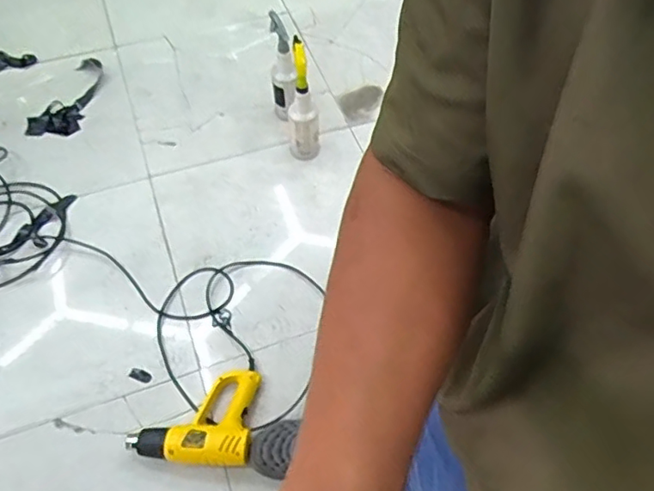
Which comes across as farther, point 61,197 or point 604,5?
point 61,197

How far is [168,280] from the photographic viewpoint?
4.931 ft

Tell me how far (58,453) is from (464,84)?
126.3 centimetres

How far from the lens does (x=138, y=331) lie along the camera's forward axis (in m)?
1.419

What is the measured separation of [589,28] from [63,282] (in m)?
1.510

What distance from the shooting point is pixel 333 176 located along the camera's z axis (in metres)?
1.729

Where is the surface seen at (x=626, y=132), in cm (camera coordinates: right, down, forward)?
(10.8, -4.0, 19.7)

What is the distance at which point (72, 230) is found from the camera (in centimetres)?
155.8

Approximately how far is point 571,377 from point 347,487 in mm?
134

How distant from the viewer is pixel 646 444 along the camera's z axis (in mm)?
256

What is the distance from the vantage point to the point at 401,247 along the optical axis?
1.055 feet

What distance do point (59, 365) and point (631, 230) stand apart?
1402mm

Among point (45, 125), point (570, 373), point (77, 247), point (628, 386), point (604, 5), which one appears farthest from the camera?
point (45, 125)

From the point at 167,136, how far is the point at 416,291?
5.439 ft

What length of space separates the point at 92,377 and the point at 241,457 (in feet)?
1.416

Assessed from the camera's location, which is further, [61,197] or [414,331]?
[61,197]

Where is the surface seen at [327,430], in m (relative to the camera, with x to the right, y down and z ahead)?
(0.001, 0.092, 0.284)

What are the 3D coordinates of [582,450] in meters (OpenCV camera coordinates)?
(0.135, 0.108, 0.292)

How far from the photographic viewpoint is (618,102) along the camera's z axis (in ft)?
0.639

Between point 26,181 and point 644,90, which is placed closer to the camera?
point 644,90

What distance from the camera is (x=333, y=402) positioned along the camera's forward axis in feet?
0.955

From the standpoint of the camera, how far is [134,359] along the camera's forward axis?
1.385 meters

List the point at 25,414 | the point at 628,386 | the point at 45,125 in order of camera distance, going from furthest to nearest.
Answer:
the point at 45,125 → the point at 25,414 → the point at 628,386
